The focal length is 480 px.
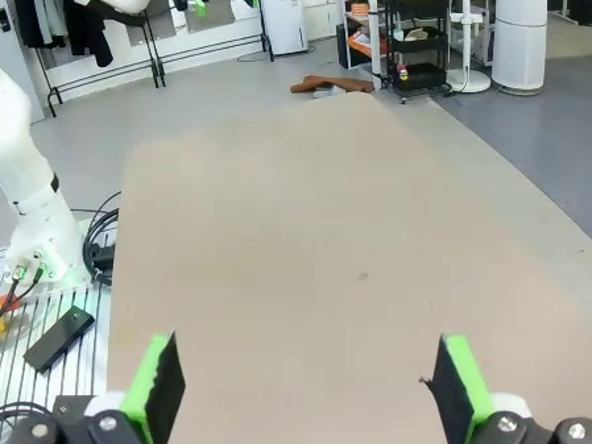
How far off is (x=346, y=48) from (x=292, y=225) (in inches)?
124.11

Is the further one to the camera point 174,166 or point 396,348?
point 174,166

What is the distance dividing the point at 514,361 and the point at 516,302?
9.2 cm

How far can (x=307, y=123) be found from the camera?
100.5cm

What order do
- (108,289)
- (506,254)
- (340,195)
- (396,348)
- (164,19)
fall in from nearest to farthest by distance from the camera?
(396,348)
(506,254)
(340,195)
(108,289)
(164,19)

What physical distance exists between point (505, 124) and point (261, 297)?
2.54m

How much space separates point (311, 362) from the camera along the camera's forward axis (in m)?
0.53

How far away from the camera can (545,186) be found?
84.54 inches

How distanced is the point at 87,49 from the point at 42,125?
0.79 metres

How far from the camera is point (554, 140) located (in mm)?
2469

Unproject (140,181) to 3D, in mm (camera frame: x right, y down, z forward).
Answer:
(-311, -81, 904)

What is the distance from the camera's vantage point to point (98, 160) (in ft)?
9.66

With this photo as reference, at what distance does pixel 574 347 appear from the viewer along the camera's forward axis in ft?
1.57

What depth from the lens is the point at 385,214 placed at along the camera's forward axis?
72.2 centimetres

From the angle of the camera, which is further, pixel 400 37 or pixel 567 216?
pixel 400 37

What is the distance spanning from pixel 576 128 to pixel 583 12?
2758mm

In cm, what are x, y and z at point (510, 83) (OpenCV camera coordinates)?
(152.1, -96.6, 297.7)

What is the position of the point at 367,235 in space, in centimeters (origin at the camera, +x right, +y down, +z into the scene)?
(10.6, 2.0, 69.1)

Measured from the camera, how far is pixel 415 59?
310.4cm

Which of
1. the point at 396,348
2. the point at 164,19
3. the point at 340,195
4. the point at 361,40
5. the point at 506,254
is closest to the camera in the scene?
the point at 396,348

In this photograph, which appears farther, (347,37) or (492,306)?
(347,37)

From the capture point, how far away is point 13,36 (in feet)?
10.29

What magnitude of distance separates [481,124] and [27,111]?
2566mm
